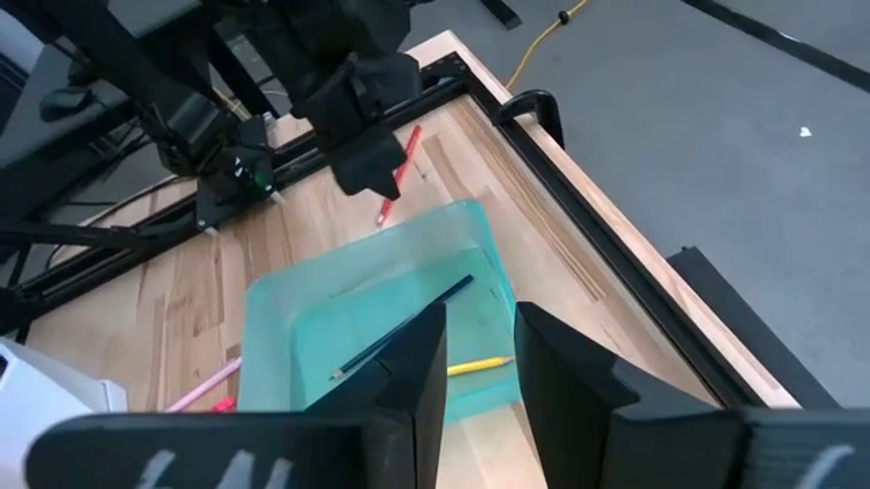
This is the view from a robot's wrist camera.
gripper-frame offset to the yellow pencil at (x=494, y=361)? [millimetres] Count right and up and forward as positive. +34, -184, +243
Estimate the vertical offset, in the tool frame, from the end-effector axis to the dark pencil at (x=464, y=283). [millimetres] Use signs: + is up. -141
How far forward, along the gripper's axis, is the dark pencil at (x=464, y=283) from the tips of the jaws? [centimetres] 31.9
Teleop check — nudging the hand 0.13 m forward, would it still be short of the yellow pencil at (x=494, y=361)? Yes.
